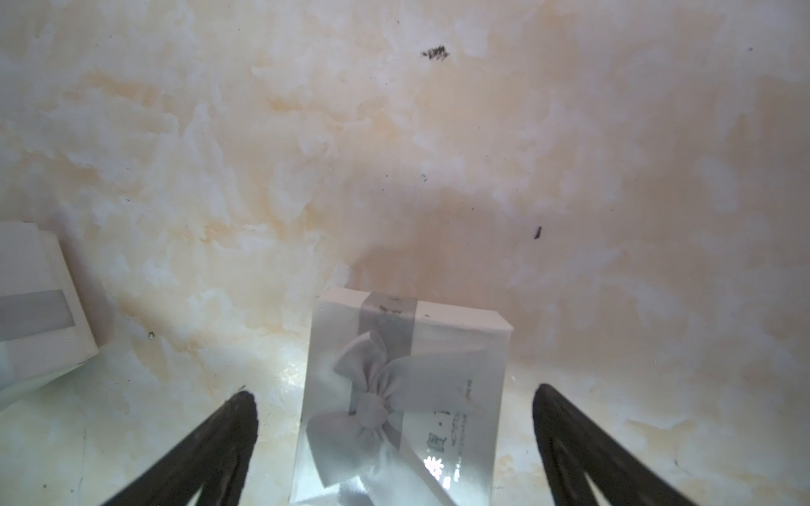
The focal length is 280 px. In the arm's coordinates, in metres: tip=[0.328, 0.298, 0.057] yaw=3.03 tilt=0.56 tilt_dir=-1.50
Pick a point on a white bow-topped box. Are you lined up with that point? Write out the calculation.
White bow-topped box: pixel (403, 394)
Spot straight below the gripper: (397, 401)
Gap right in the picture: about 0.002 m
Gap up in the picture: about 0.002 m
Picture right, in the arm's axes = (cos(yaw), sin(yaw)) = (cos(3.03), sin(3.03)) = (-0.994, 0.111)
Picture up, in the arm's axes = (-sin(yaw), cos(yaw)) = (-0.111, -0.994)
Move = gap right * picture right + gap up * picture up = 0.002 * (-0.994, 0.111) + 0.002 * (-0.111, -0.994) = (-0.002, -0.002) m
Target = tip + move = (0.328, 0.298) + (-0.002, -0.002) = (0.326, 0.296) m
Distance to move = sqrt((-0.002)^2 + (-0.002)^2) = 0.003 m
Lined up (within 0.02 m)? 0.003 < 0.02, so yes
